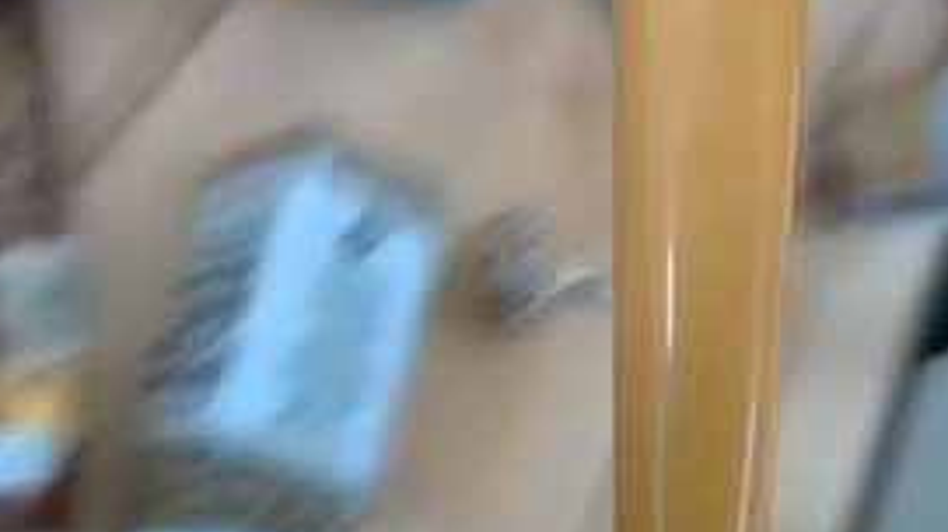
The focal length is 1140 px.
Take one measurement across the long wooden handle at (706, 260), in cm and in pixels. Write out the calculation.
Physical span ≈ 1.4 cm
Endpoints: (617, 260), (781, 260)
Span in the image = 781 - 617 = 164 px
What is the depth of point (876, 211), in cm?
47.2
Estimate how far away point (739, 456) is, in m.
0.101
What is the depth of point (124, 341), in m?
0.252
